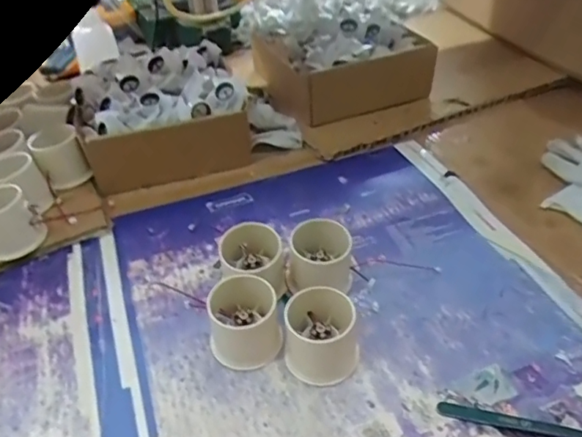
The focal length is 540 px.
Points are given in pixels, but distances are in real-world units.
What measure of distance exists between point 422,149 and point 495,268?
0.184 m

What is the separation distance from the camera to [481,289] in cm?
45.4

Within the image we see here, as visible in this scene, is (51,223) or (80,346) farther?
(51,223)

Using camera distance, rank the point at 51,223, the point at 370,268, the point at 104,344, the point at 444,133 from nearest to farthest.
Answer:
1. the point at 104,344
2. the point at 370,268
3. the point at 51,223
4. the point at 444,133

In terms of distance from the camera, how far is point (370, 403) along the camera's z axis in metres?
0.382

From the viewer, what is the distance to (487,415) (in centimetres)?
36.7

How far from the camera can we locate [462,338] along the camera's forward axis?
42.1 cm

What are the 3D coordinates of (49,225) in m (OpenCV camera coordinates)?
(-0.237, 0.007, 0.527)

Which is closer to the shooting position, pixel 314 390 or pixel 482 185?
pixel 314 390

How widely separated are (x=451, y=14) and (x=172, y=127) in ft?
2.002

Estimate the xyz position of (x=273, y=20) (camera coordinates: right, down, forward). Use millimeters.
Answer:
(-24, -264, 717)

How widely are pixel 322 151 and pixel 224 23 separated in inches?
13.86

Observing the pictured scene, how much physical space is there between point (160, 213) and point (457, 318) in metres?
0.304

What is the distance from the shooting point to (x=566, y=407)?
37.1 cm

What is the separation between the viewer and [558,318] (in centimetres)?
43.0

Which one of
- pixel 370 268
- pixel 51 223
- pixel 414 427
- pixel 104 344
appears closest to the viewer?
pixel 414 427

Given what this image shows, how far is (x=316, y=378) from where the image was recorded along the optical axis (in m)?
0.398

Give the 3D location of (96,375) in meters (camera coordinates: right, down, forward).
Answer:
(-0.148, 0.120, 0.409)

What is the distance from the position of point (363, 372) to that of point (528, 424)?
0.115 meters

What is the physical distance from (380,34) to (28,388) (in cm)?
54.7

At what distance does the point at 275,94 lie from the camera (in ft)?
2.418

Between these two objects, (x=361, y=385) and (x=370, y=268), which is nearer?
(x=361, y=385)

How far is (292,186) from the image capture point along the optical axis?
1.874ft
